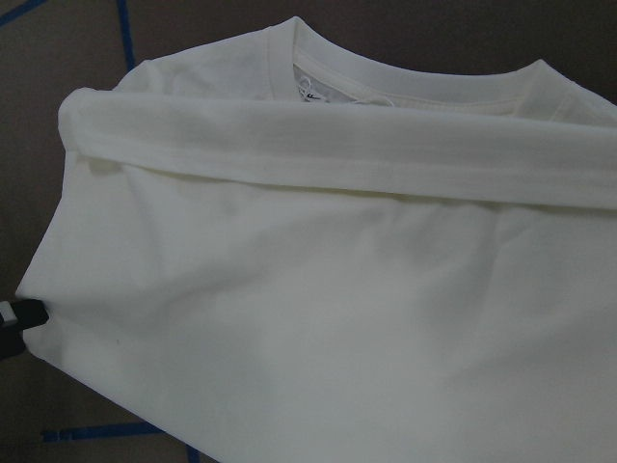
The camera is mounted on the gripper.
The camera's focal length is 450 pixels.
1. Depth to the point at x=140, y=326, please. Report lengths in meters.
0.337 m.
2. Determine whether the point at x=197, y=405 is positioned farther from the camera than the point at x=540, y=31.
Yep.
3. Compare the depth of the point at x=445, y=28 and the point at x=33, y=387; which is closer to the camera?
The point at x=445, y=28.
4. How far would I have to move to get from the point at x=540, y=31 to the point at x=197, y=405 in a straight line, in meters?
0.330 m.
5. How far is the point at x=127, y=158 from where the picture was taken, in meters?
0.346 m.
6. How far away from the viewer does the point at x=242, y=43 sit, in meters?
0.334 m.
